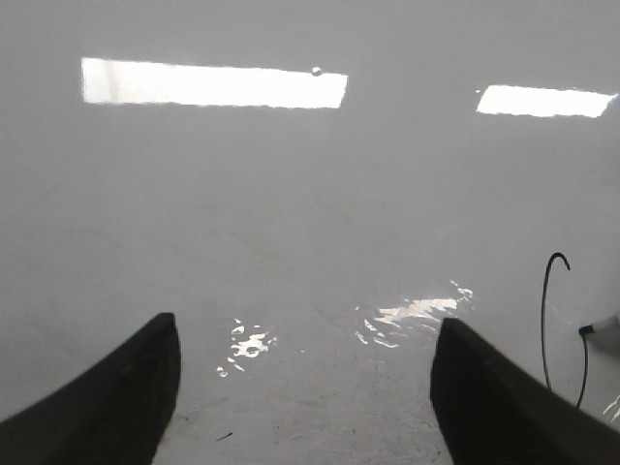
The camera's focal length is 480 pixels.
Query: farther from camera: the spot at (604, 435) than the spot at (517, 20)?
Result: no
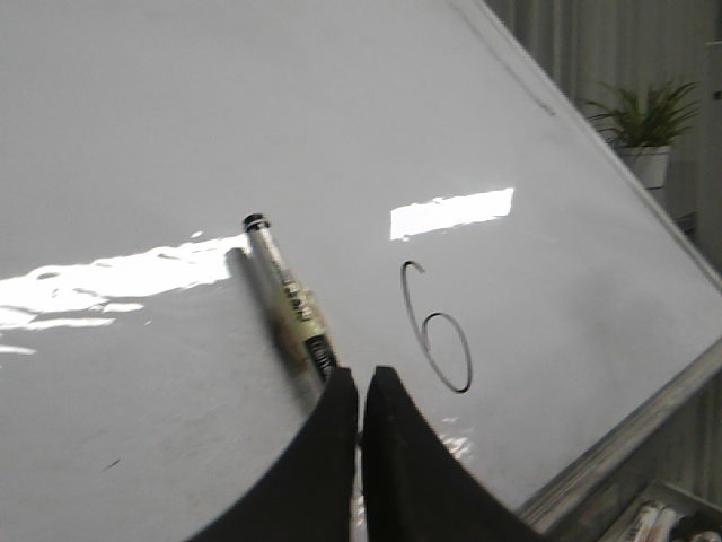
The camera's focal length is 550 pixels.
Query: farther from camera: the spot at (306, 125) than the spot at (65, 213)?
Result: yes
